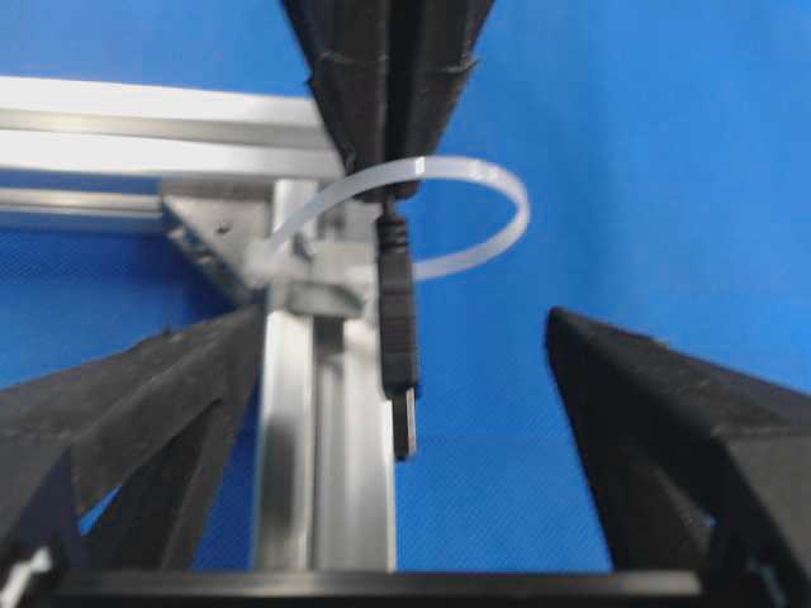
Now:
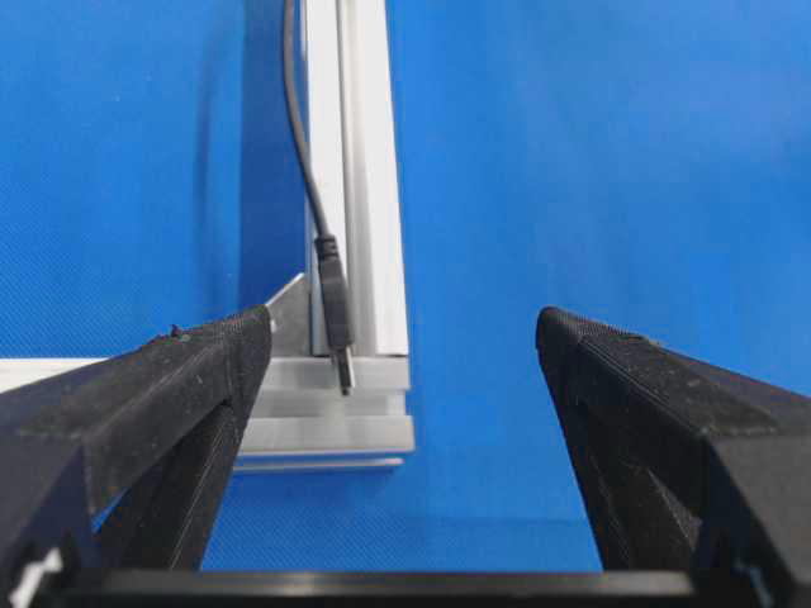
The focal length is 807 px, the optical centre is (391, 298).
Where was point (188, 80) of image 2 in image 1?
out of view
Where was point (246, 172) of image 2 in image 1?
out of view
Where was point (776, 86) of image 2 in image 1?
out of view
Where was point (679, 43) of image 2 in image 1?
out of view
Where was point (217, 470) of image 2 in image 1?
on the gripper
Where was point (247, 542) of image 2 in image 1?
out of view
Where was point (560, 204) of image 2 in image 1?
out of view
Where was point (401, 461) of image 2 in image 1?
out of view
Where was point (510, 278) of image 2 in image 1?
out of view
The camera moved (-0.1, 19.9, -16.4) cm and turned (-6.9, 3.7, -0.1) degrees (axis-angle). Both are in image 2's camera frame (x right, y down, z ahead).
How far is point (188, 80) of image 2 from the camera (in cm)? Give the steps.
In image 1: out of view, so can't triangulate
Estimated depth ≈ 30.8 cm
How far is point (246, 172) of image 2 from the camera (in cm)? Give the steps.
In image 1: out of view, so can't triangulate
Estimated depth ≈ 29.7 cm
